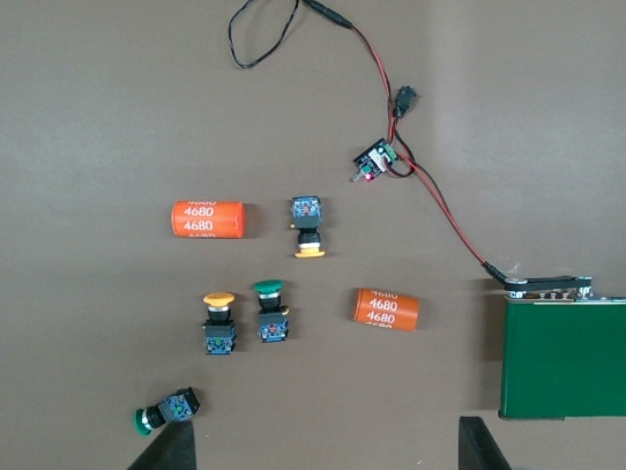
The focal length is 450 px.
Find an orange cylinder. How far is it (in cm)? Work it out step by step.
Pixel: (207, 219)
Opposite edges: (171, 219), (244, 219)
Apparent size = 244 - 171 = 73 px
Real size ~ 8.8 cm
Distance from the camera = focal length * real size / apparent size = 450 * 8.8 / 73 = 54.2 cm
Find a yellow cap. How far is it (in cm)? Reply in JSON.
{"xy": [214, 299], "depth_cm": 57.9}
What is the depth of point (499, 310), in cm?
61.8
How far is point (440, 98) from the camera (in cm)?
57.8
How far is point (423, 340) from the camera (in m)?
0.622
